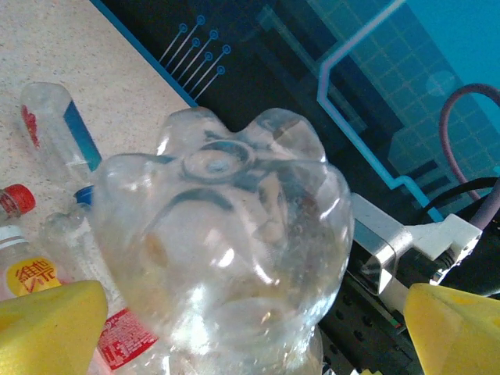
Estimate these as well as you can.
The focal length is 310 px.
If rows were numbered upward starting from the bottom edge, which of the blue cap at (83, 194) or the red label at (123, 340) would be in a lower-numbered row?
the red label
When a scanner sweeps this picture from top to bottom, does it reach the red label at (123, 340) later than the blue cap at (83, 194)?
yes
